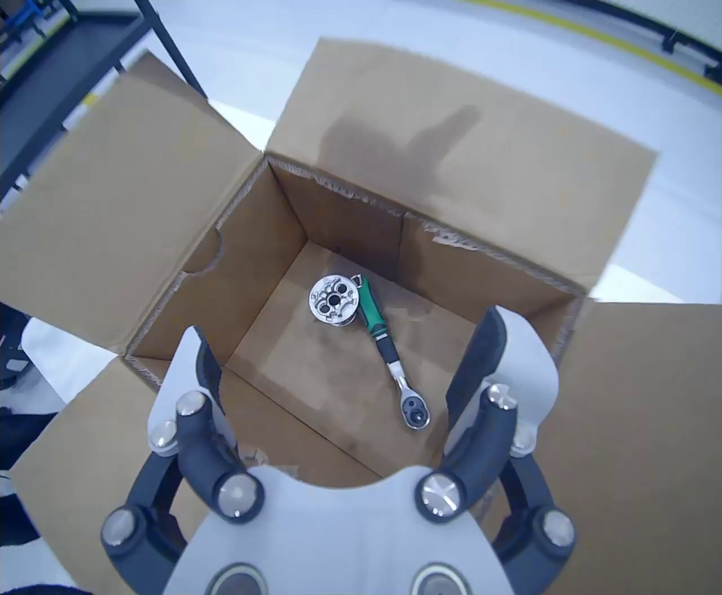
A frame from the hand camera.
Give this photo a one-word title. Unboxing
Distance from the green-handled ratchet near [389, 349] to the point at [307, 322]? Tell me briefly. 12.0 cm
The green-handled ratchet near [389, 349] — depth? Tell me briefly. Close to 32.9 cm.
Report the depth value at the point at [63, 162]. Tell me briefly. Somewhere near 19.1 cm.
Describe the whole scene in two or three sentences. A two-fingered gripper reaches over an open cardboard box with its flaps spread out. Inside the box lie a ratchet wrench with a partly green handle and a round metallic part with holes in it. The box sits on a pale floor, with a dark cart or shelf at the upper left and a yellow line on the floor at the upper right.
How far into the scene is the point at [106, 487], counting from the camera? Tell me briefly. The point at [106, 487] sits about 18.1 cm away.
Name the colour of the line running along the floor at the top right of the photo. Yellow
